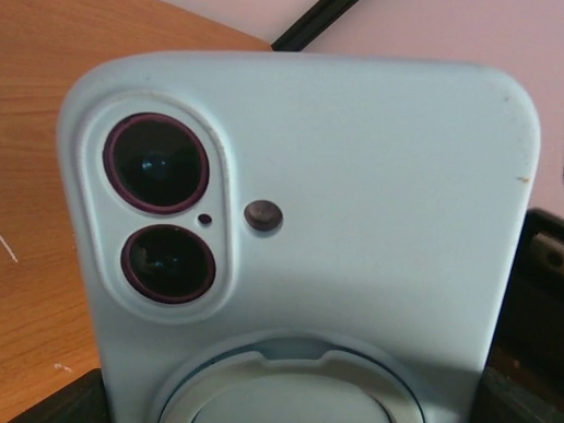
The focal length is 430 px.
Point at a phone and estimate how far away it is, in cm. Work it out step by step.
Pixel: (298, 223)
Edge pixels: (83, 275), (507, 275)
Size in pixels = 507 - 83 = 424 px
Real size ≈ 7.0 cm
Distance from the camera = focal length × real size / size in pixels = 430 × 7.0 / 424 = 7.1 cm
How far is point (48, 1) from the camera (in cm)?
36.6
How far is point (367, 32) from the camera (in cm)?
65.5
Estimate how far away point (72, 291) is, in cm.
27.2
